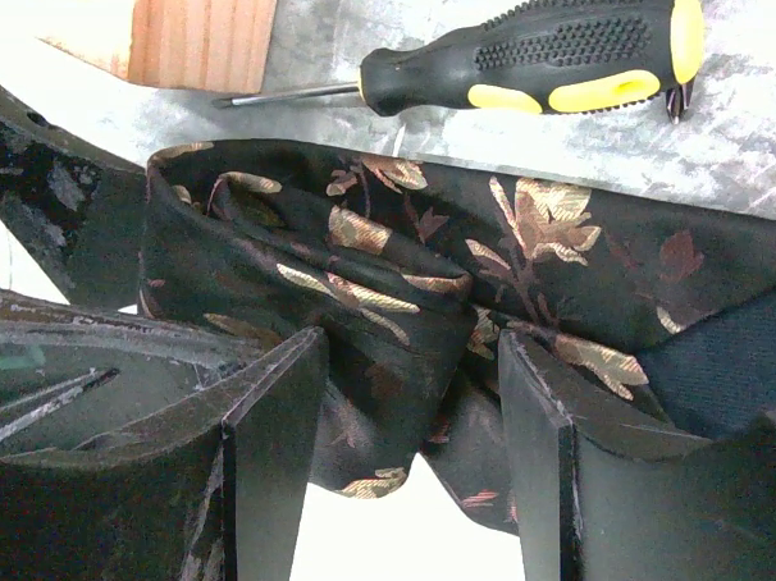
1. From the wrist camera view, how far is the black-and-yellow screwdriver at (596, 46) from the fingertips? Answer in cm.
Close to 8.4 cm.
